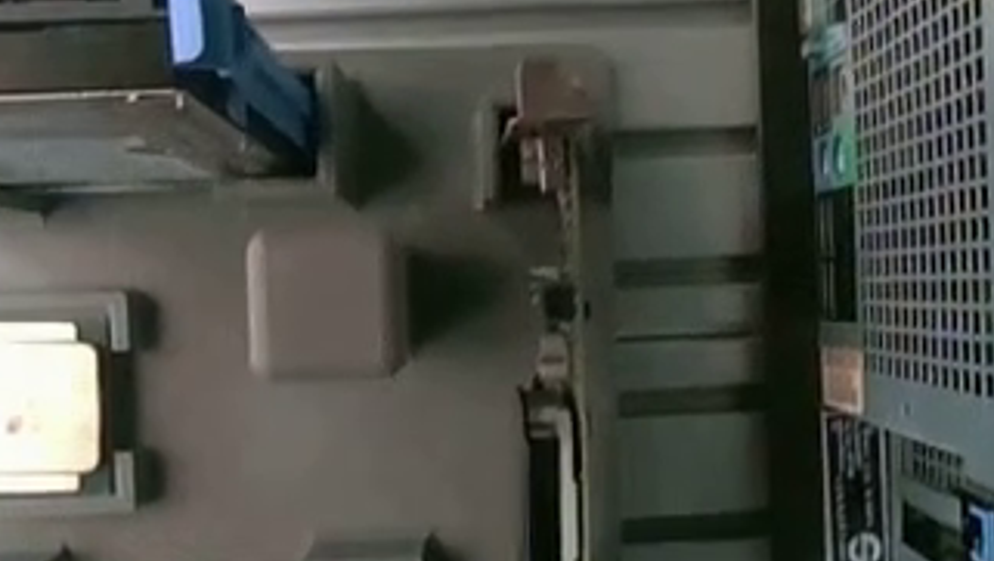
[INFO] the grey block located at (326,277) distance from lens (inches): 9.1
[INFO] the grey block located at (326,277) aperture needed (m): 0.029
